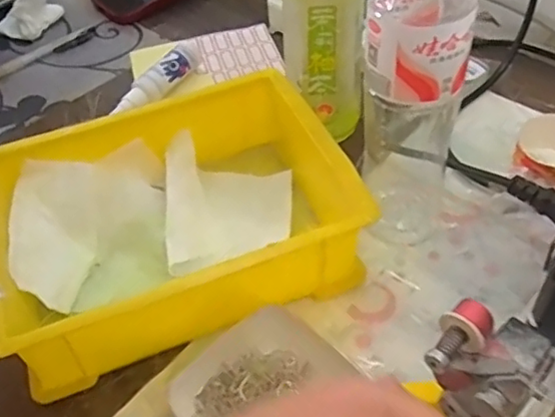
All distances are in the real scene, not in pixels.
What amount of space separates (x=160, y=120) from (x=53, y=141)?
81 millimetres

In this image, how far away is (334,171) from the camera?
42.0 cm

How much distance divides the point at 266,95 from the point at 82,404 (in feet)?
0.850

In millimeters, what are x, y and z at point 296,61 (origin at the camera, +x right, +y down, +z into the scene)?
(14, -114, 480)

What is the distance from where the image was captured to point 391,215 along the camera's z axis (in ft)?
1.552

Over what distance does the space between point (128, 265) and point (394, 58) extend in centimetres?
23.0

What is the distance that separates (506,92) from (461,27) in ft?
0.837

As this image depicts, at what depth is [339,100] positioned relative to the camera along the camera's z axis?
1.641 feet

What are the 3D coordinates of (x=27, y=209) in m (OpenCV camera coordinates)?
(-0.176, 0.000, 0.436)

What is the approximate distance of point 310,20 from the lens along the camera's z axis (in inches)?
17.53

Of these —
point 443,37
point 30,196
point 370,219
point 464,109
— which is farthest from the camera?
point 464,109

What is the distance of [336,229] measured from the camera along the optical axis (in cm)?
38.4

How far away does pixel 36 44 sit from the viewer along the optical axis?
0.665 m

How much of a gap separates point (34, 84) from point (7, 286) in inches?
12.11

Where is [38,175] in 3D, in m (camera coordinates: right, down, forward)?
(-0.175, -0.024, 0.451)

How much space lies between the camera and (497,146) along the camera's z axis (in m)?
0.532

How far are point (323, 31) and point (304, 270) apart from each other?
0.177 meters

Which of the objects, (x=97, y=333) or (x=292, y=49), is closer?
(x=97, y=333)

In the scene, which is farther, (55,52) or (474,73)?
(55,52)

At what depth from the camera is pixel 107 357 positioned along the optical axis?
39.2cm

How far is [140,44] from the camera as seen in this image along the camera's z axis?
658 mm

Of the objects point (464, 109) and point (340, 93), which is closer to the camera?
point (340, 93)

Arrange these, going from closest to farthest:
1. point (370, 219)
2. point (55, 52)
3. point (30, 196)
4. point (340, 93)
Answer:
point (370, 219) < point (30, 196) < point (340, 93) < point (55, 52)
